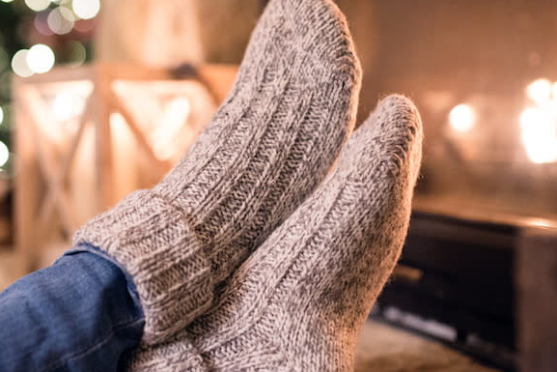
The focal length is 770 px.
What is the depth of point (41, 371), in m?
0.463
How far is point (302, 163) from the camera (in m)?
0.611
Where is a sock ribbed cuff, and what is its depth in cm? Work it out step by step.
Pixel: (156, 260)
Endpoints: (121, 201), (192, 319)
Apparent size = √((192 - 121)² + (319 - 201)²) = 138 px
Actual size ≈ 9.1 cm
Distance = focal length × actual size / apparent size = 770 × 9.1 / 138 = 50.8 cm
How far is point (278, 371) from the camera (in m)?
0.515
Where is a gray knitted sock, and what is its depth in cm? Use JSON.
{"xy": [291, 309], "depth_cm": 52.5}
